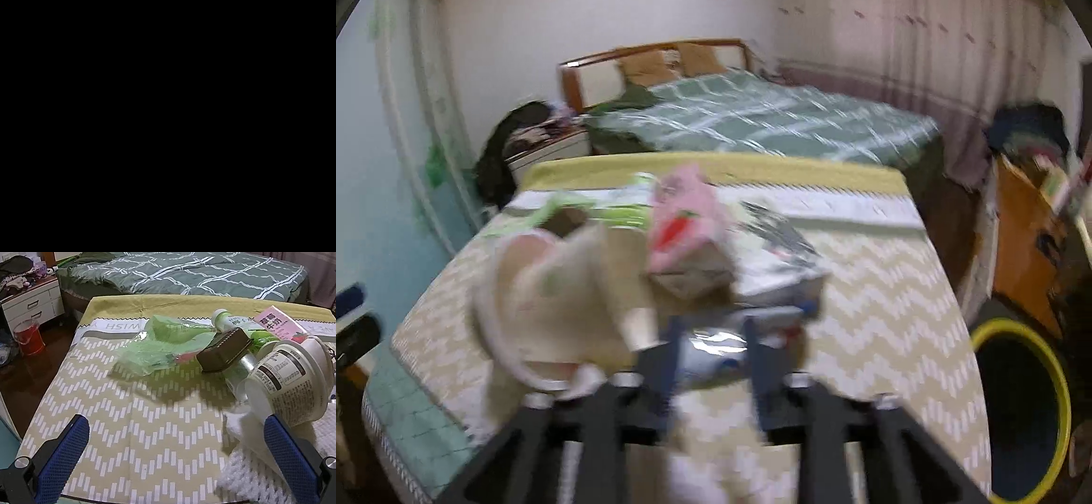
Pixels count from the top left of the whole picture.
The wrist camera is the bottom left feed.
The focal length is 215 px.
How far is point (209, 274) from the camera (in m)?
1.293
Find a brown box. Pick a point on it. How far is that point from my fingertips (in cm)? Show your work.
Where the fingertips would meet: pixel (173, 415), depth: about 13.1 cm
Brown box: pixel (224, 350), depth: about 25.5 cm
Ahead = object depth - fingertip depth = 25.5 - 13.1 = 12.4 cm
Right of the fingertips: about 6.2 cm
Down from the fingertips: about -4.5 cm
Total distance = sqrt(ahead^2 + right^2 + down^2) = sqrt(12.4^2 + 6.2^2 + (-4.5)^2) = 14.6 cm
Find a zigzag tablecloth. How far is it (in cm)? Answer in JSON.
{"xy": [140, 429], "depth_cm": 22.8}
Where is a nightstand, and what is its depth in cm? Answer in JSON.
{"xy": [32, 303], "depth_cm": 152.5}
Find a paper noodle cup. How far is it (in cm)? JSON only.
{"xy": [290, 383], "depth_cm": 16.3}
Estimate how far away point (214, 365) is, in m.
0.270
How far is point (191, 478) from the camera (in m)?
0.184
